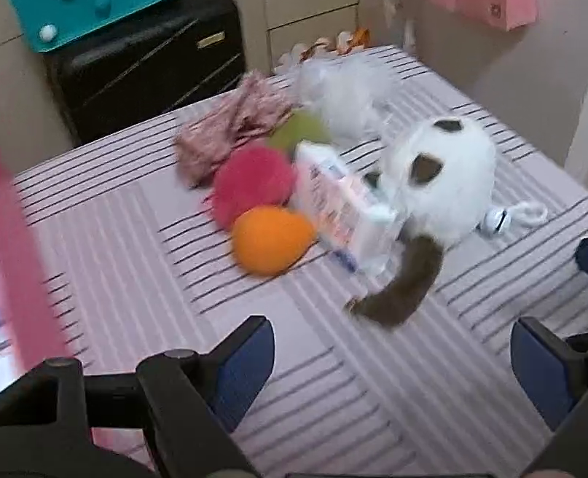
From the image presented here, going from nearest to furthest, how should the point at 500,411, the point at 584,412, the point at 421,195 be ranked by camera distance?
the point at 584,412
the point at 500,411
the point at 421,195

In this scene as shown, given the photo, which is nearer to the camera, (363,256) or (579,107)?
(363,256)

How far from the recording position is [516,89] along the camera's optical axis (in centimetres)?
101.5

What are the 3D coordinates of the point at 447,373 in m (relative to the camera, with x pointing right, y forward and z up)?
(0.081, 0.282, -0.074)

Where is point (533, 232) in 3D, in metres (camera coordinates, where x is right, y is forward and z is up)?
(0.161, 0.343, 0.003)

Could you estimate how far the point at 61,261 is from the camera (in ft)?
1.160

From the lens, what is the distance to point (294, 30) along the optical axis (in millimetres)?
1256

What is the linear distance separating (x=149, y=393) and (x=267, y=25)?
1.233 metres

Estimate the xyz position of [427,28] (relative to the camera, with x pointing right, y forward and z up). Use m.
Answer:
(0.308, 1.203, 0.502)

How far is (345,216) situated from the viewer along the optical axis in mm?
322

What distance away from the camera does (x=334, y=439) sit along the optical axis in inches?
10.38

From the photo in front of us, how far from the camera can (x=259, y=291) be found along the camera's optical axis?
12.99 inches

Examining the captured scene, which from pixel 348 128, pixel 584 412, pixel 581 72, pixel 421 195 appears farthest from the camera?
pixel 581 72

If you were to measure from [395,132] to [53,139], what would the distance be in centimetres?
93.6

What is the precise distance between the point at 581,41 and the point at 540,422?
31.16 inches

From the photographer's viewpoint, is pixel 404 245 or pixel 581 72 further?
pixel 581 72

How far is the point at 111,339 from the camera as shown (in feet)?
1.027

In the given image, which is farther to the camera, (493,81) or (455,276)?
(493,81)

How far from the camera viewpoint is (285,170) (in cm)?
34.7

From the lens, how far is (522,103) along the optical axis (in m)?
1.020

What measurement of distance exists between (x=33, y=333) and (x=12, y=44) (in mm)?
922

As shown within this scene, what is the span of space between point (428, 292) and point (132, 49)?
28.27 inches

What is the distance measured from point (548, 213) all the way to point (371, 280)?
13.9 centimetres
